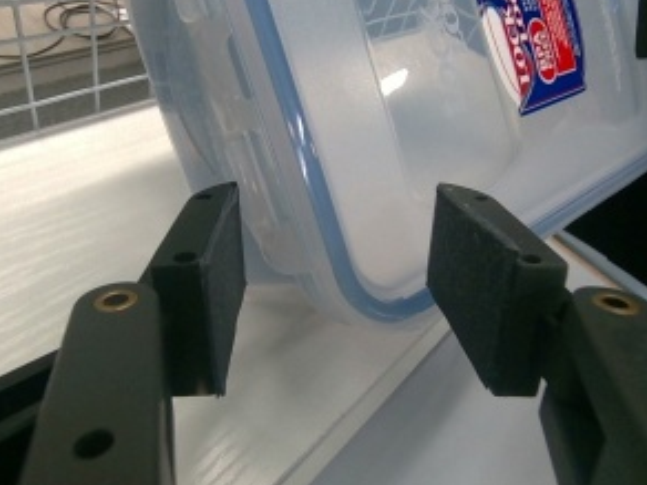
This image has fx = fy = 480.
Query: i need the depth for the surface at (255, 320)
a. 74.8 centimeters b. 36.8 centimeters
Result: b.
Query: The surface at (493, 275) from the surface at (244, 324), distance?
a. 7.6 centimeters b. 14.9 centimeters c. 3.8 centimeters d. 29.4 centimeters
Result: d.
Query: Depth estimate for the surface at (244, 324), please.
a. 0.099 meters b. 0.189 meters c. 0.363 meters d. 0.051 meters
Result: c.
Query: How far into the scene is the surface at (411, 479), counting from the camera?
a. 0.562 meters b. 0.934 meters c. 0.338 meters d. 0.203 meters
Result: c.
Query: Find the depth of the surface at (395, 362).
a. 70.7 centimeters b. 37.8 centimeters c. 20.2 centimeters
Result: b.
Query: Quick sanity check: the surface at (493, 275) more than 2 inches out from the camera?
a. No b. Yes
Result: b.
